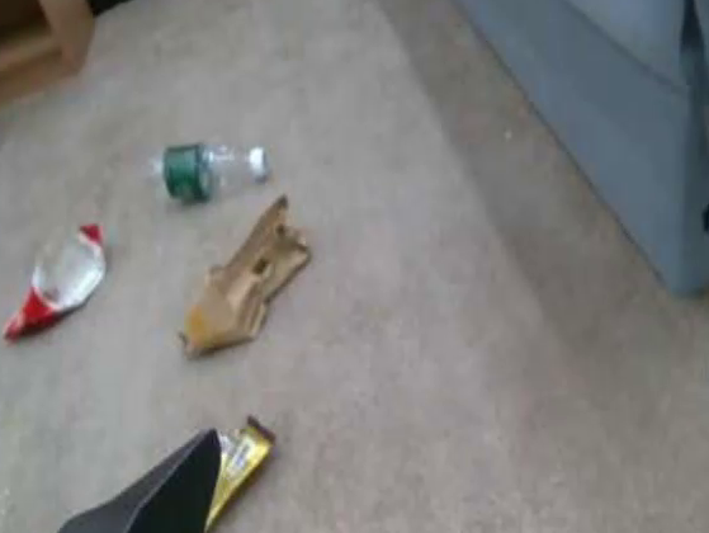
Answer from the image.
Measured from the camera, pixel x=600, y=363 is 56 centimetres away.
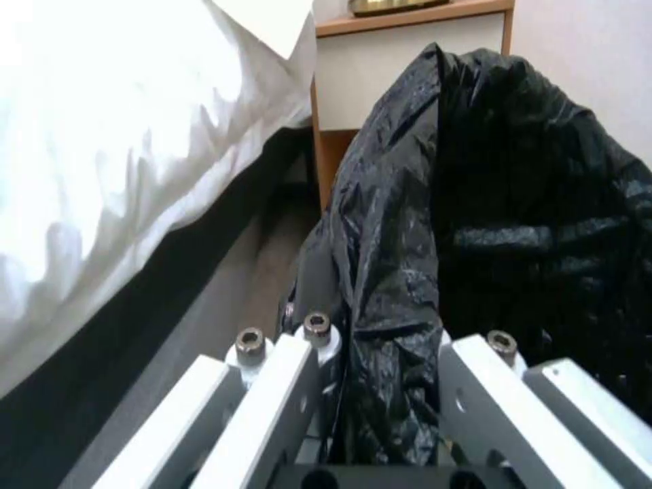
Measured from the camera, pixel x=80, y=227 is 25 centimetres away.
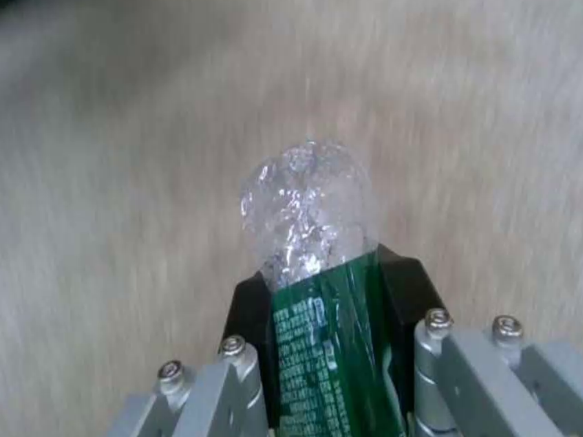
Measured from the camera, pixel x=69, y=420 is 22 centimetres away.
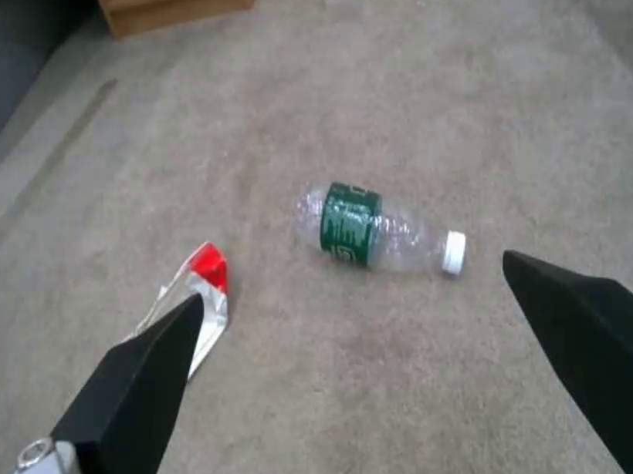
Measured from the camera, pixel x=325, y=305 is 40 centimetres away.
